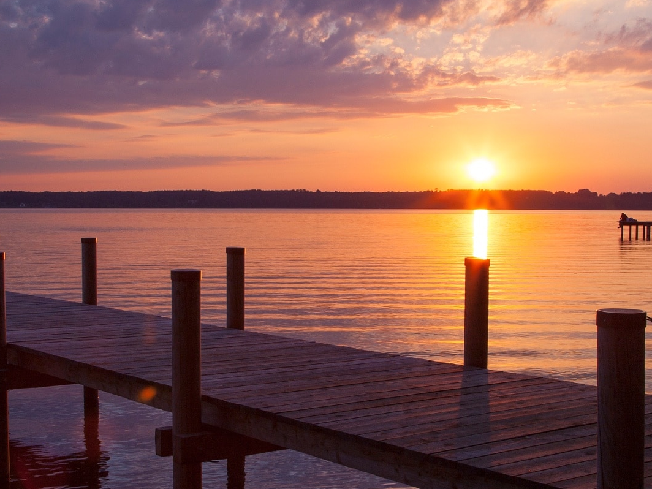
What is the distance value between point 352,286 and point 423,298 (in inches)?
188

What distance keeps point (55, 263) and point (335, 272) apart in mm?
15345

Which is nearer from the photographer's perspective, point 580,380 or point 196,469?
point 196,469

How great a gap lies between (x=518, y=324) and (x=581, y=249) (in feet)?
138

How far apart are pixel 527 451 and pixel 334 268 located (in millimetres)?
41286

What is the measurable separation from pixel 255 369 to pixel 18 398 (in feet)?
28.9

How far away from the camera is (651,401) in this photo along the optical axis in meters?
7.16

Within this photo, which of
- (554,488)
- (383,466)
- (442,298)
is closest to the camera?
(554,488)

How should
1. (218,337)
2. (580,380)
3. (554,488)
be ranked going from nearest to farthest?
(554,488) → (218,337) → (580,380)

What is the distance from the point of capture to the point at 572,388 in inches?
306

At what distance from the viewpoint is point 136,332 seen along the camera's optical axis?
36.8 ft

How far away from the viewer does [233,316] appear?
11835 mm

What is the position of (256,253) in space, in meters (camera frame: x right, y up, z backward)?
(-4.33, -0.62, -59.94)

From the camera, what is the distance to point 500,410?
275 inches

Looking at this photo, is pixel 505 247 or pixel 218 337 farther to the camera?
pixel 505 247

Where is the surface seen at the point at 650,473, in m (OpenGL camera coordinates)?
(1.78, -1.26, -5.24)

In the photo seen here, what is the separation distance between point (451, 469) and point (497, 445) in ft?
1.57

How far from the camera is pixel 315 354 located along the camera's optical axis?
956 centimetres

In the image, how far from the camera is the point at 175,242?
77.7 meters

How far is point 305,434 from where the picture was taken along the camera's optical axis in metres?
6.65

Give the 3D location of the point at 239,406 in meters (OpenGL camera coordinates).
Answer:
(-0.65, -1.22, -7.22)

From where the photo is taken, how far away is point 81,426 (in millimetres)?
14056

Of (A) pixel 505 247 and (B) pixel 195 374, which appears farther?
(A) pixel 505 247
